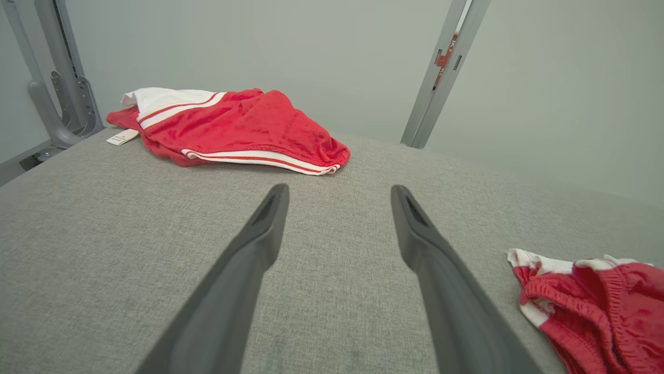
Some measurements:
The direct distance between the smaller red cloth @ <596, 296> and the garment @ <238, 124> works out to 37.9 cm.
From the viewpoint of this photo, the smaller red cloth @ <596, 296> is 17.9 cm away.
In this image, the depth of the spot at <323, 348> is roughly 16.1 cm.
